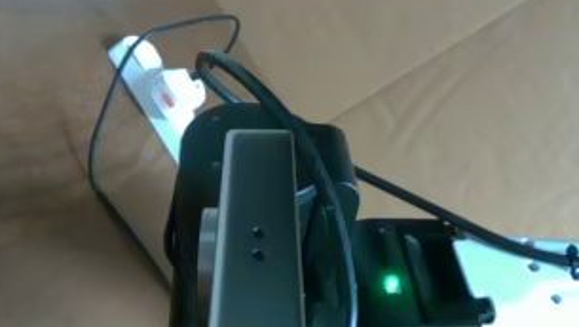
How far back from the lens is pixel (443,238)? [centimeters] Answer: 31.1 cm
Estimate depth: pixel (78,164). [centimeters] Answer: 54.4 cm
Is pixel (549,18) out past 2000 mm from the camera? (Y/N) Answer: N
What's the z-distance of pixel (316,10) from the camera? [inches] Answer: 42.2 in
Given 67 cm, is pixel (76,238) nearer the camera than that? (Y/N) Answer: Y
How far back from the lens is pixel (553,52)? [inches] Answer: 38.5 in
